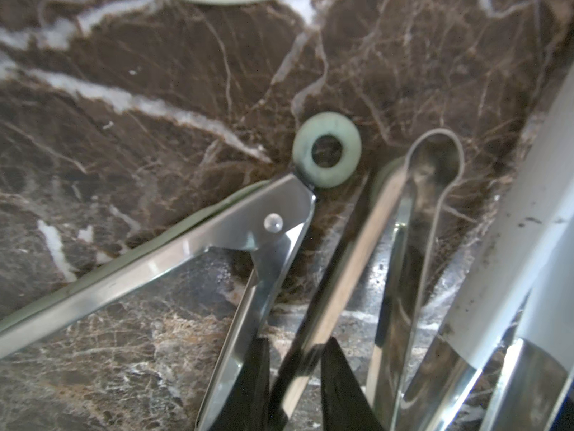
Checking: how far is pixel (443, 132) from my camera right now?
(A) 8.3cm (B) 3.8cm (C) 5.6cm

(A) 8.3cm

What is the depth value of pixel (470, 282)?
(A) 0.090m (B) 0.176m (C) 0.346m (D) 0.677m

(A) 0.090m

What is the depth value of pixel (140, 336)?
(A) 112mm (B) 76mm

(A) 112mm

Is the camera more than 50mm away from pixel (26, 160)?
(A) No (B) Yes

(B) Yes

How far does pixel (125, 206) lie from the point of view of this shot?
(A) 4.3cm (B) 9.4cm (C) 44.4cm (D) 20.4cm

(B) 9.4cm

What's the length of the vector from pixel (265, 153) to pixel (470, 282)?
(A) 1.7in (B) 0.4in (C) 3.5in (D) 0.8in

(C) 3.5in

